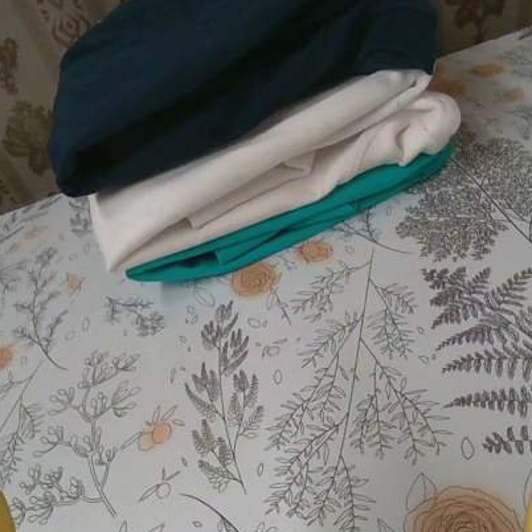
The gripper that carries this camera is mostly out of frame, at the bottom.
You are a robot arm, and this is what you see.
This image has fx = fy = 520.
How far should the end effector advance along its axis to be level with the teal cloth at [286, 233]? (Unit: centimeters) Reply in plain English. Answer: Counting only the direction the gripper points, the teal cloth is ahead of the jaw tips by 23.2 cm.
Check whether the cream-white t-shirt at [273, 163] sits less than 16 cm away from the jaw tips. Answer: No.
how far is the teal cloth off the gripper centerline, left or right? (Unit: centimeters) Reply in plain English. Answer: The sideways correction needed to align the end effector with the teal cloth is 1.4 cm right.
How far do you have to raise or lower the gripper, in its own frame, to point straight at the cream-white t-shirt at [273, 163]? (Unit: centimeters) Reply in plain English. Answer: The gripper's vertical error to the cream-white t-shirt at [273, 163], expressed in its own frame, is 2.8 cm up.
